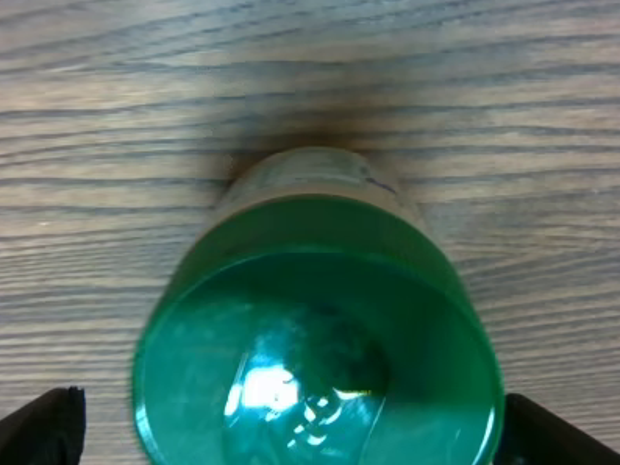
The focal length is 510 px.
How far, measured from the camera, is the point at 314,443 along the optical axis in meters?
0.083

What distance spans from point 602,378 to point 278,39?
0.517ft

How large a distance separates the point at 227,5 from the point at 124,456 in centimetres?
17.1

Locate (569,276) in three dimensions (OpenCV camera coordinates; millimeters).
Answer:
(84, 14, 167)

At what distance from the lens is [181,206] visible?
163 mm

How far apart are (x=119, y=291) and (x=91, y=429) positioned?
0.063 metres

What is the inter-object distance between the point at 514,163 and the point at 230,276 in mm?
111

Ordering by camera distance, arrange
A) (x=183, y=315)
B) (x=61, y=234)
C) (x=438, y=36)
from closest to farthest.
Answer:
(x=183, y=315)
(x=438, y=36)
(x=61, y=234)

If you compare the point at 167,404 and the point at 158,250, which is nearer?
the point at 167,404

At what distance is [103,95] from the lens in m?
0.152

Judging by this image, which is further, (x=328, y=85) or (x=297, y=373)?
(x=328, y=85)

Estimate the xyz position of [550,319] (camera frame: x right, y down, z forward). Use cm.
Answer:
(8.1, 2.9, 17.3)

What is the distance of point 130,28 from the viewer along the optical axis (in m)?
0.145

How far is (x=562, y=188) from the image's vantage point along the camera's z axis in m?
0.158

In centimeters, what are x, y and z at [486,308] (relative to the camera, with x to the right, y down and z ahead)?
(5.9, 2.5, 17.2)

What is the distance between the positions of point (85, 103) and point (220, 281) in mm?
104

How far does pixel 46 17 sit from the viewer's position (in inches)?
5.69

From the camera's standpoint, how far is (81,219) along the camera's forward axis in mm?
165

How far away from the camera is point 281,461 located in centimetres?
8.4

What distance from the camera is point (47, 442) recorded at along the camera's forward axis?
0.080 metres

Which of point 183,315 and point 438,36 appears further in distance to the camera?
point 438,36

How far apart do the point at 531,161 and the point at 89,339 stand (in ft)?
0.528

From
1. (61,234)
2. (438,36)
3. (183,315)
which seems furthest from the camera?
(61,234)
